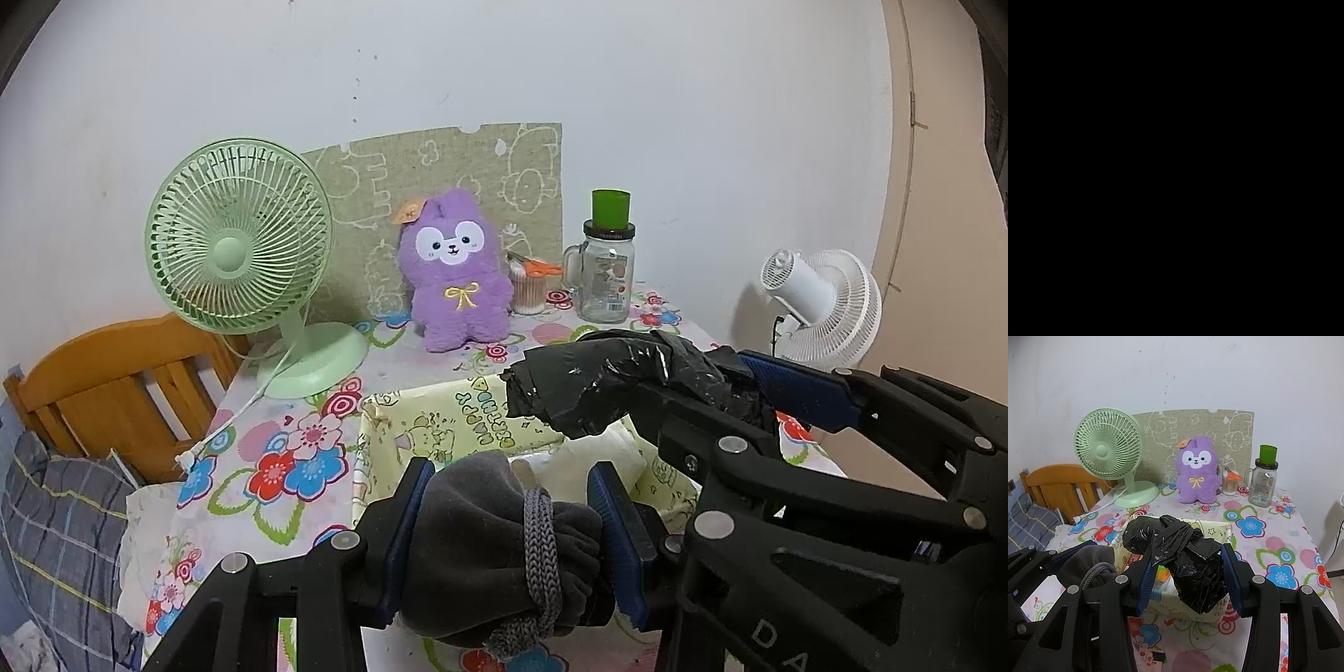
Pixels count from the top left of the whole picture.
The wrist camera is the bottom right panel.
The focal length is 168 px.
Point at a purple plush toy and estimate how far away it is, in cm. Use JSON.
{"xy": [1197, 474], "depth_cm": 49.6}
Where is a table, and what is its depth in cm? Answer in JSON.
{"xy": [1281, 536], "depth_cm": 37.9}
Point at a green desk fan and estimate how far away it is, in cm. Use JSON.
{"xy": [1109, 455], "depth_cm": 39.0}
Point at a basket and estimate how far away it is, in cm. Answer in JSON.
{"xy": [1218, 533], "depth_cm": 30.1}
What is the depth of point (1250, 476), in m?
0.540
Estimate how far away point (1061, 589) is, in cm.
25.9
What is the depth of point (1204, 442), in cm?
52.2
